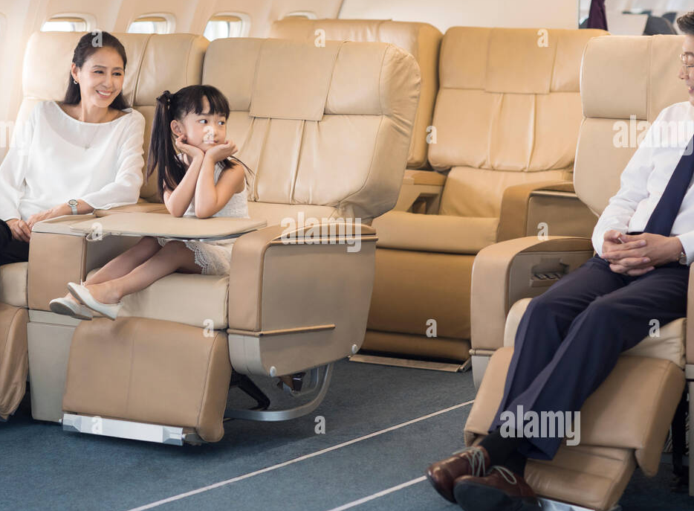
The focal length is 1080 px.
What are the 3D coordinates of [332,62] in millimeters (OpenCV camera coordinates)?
(-60, -801, 4477)

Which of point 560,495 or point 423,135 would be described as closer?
point 560,495

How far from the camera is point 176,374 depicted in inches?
147

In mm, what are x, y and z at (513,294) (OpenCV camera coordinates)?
(548, 130, 3560)

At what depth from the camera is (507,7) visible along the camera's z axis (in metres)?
6.98

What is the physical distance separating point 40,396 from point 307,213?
1.28 meters

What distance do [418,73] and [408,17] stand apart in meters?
3.00

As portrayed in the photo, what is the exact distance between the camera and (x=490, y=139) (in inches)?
236

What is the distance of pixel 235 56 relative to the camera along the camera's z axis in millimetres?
4687

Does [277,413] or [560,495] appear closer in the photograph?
[560,495]

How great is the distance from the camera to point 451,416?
4329mm

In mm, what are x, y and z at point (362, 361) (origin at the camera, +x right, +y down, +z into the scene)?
(75, 518, 5291)

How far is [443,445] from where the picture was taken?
3932 millimetres

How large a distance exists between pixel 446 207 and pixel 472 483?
323cm

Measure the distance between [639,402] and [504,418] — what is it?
0.39 meters

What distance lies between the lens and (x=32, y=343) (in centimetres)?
417

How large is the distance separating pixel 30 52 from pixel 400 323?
7.09 ft

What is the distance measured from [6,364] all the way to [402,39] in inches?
122

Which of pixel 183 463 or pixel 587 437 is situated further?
pixel 183 463

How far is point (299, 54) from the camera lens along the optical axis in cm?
456

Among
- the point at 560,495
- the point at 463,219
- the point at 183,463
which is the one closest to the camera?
the point at 560,495

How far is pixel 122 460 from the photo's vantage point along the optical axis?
3.77 m

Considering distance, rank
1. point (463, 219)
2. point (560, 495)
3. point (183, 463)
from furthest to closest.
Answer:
1. point (463, 219)
2. point (183, 463)
3. point (560, 495)
